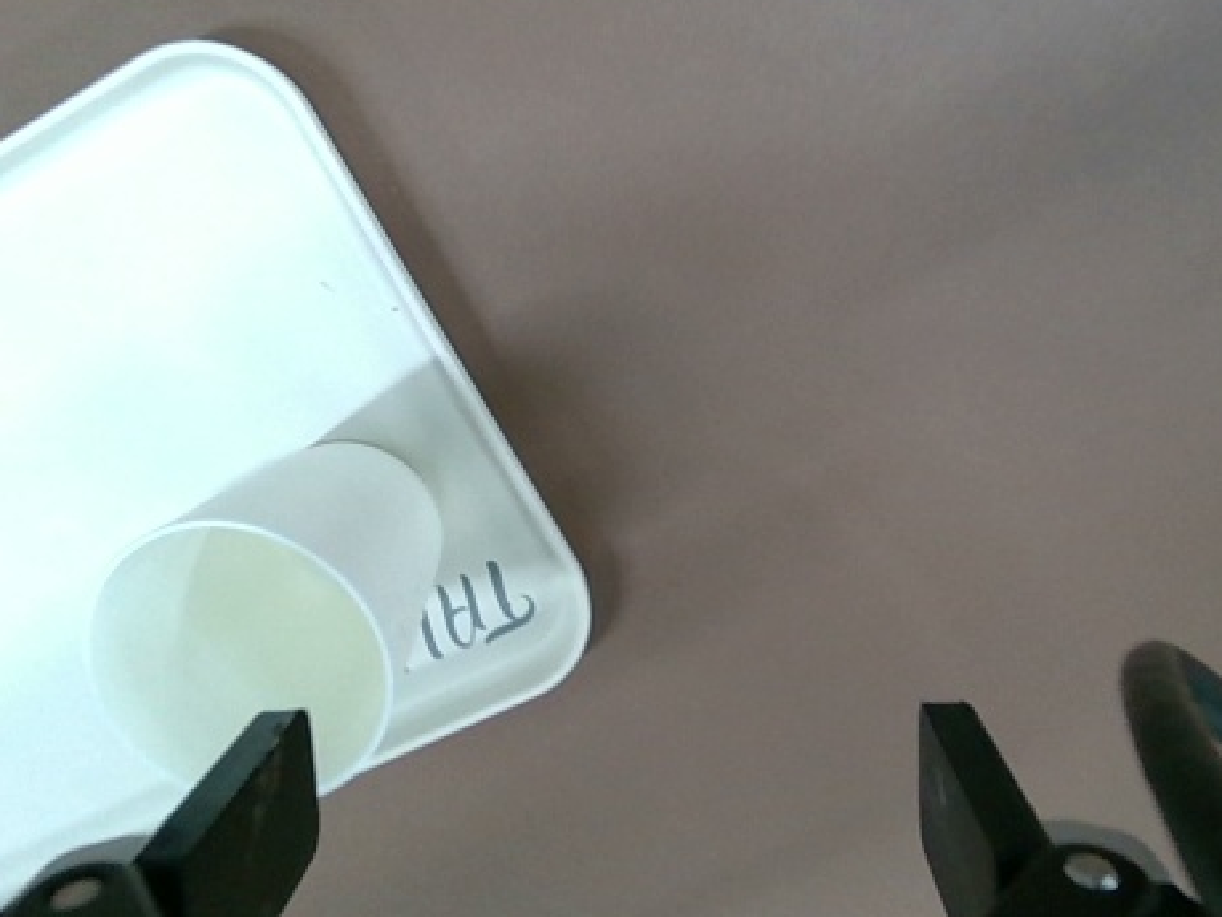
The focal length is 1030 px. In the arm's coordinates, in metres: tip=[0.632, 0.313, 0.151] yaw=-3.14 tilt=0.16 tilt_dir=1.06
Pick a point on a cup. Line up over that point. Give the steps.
Cup: pixel (184, 623)
Spot straight below the gripper: (681, 419)
Error right in the picture ≈ -0.129 m
Error up in the picture ≈ -0.039 m
Picture right, in the arm's axes = (cos(yaw), sin(yaw)) = (cos(-3.14), sin(-3.14)) = (-1.000, -0.002)
Picture up, in the arm's axes = (-sin(yaw), cos(yaw)) = (0.002, -1.000)
Move = error right · picture right + error up · picture up = -0.129 · (-1.000, -0.002) + (-0.039) · (0.002, -1.000) = (0.129, 0.039) m
New position = tip + move = (0.632, 0.313) + (0.129, 0.039) = (0.761, 0.352) m
Distance to move = √(0.129² + 0.039²) = 0.135 m
Already lined up (within 0.02 m)? 0.135 ≥ 0.02, so no
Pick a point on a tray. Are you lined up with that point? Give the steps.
Tray: pixel (155, 296)
Spot straight below the gripper: (681, 419)
Error right in the picture ≈ -0.156 m
Error up in the picture ≈ 0.039 m
Picture right, in the arm's axes = (cos(yaw), sin(yaw)) = (cos(-3.14), sin(-3.14)) = (-1.000, -0.002)
Picture up, in the arm's axes = (-sin(yaw), cos(yaw)) = (0.002, -1.000)
Move = error right · picture right + error up · picture up = -0.156 · (-1.000, -0.002) + 0.039 · (0.002, -1.000) = (0.156, -0.039) m
New position = tip + move = (0.632, 0.313) + (0.156, -0.039) = (0.788, 0.274) m
Distance to move = √(0.156² + (-0.039)²) = 0.161 m
Lined up (within 0.02 m)? 0.161 ≥ 0.02, so no
